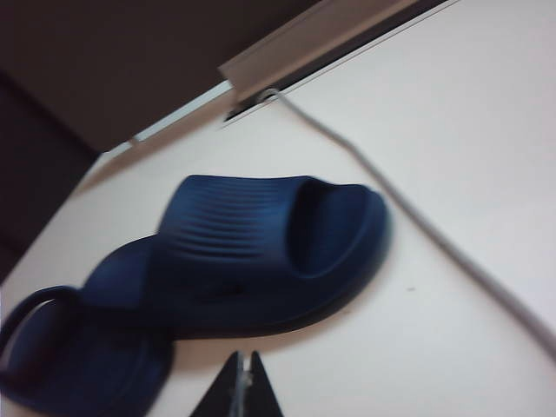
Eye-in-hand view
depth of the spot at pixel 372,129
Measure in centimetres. Somewhere near 37.8 cm.
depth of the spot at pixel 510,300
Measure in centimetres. Somewhere near 19.3 cm.
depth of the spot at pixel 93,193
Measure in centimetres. Somewhere near 82.5 cm.
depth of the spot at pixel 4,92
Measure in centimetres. Somewhere near 321.2 cm.
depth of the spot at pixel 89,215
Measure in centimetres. Somewhere near 72.9 cm.
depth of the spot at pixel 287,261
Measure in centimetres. Somewhere near 24.1 cm.
